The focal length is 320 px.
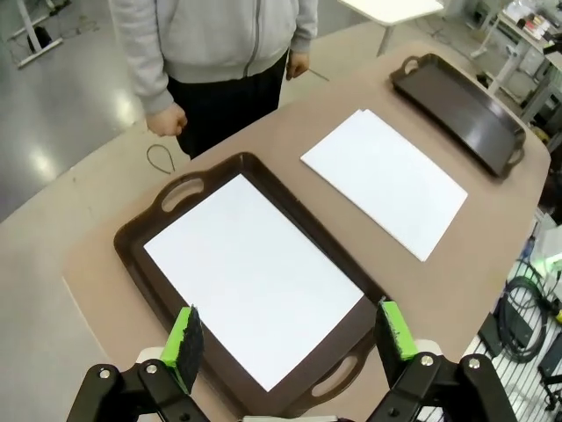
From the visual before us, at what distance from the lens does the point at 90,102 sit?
1.818 m

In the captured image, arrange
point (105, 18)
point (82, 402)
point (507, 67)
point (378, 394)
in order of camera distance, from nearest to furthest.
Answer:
1. point (82, 402)
2. point (378, 394)
3. point (507, 67)
4. point (105, 18)

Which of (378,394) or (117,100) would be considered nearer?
(378,394)

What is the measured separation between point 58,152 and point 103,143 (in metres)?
0.324

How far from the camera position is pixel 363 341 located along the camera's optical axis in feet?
1.468

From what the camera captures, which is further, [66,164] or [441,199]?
[66,164]

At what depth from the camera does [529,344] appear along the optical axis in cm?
59.5

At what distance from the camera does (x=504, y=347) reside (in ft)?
1.919

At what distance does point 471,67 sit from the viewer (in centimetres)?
250.1

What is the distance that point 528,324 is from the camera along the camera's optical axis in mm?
615

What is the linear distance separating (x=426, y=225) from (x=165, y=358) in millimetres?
565

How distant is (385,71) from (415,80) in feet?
0.295

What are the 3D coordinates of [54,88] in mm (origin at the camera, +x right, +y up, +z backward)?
(-1736, 960, -1873)

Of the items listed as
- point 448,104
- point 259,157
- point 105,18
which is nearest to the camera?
point 259,157

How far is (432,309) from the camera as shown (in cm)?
48.7

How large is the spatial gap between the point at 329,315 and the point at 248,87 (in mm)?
552

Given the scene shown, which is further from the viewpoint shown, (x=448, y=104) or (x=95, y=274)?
(x=448, y=104)

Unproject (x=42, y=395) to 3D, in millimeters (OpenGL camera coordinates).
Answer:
(-1120, -863, -1009)

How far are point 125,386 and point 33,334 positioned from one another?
5.401 ft

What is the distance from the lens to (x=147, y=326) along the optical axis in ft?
1.418

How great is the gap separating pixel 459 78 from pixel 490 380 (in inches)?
38.50

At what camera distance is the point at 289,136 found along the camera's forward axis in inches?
24.48

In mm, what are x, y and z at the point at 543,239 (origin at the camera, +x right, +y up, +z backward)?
(807, -82, -723)
